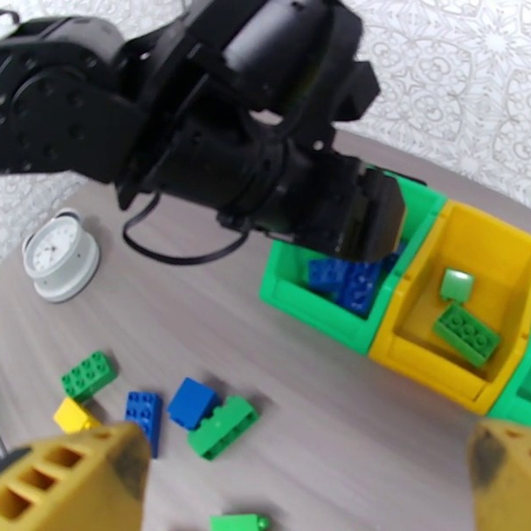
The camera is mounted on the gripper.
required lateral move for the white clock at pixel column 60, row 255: Left.
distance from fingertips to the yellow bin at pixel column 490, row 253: 0.34 m.
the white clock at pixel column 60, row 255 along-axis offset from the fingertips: 0.29 m.
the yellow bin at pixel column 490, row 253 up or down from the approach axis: Down.
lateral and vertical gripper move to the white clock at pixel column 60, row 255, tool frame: Left: 0.32 m, then down: 0.08 m.
